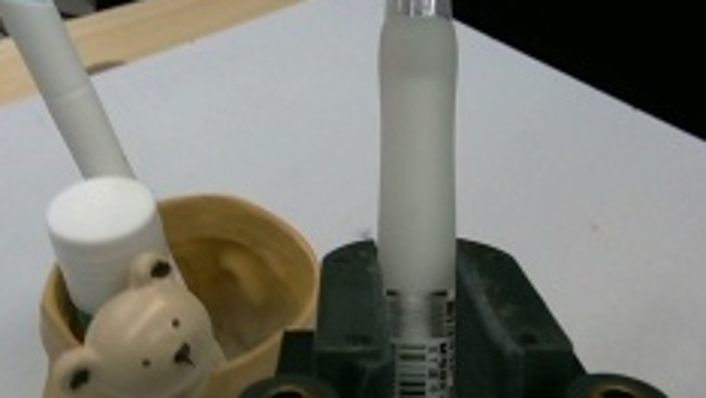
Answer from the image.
> So is pixel (x=577, y=230) further from the camera than 200mm, would you say? (Y/N)
Y
> Camera-to-pixel (x=411, y=155) range?
83mm
> How far does pixel (x=607, y=306) lie from the point of view of this shot?
318mm
> How far would I have to move to get from pixel (x=616, y=245) to pixel (x=526, y=191) in a straight line?
59mm
> What is the distance between the camera and pixel (x=674, y=269)?
347mm
> What's the distance between pixel (x=411, y=155) and pixel (x=607, y=306)?
269mm
> Pixel (x=616, y=245) — depth?
356mm
> For this image, determine the depth of pixel (x=526, y=191).
382mm
